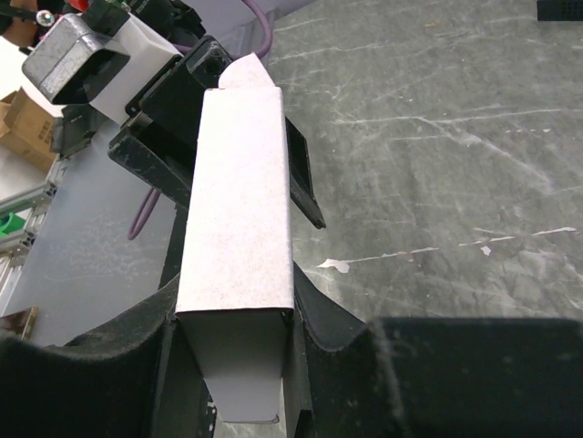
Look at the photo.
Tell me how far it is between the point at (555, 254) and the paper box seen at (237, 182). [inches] ~11.9 inches.
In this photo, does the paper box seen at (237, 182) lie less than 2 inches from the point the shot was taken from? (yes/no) No.
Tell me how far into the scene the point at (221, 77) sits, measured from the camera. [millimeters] ~137 millimeters.
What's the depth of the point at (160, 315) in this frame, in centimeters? ~8.8 centimeters.
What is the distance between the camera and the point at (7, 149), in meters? ~2.380 meters.
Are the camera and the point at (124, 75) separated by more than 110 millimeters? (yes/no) Yes.
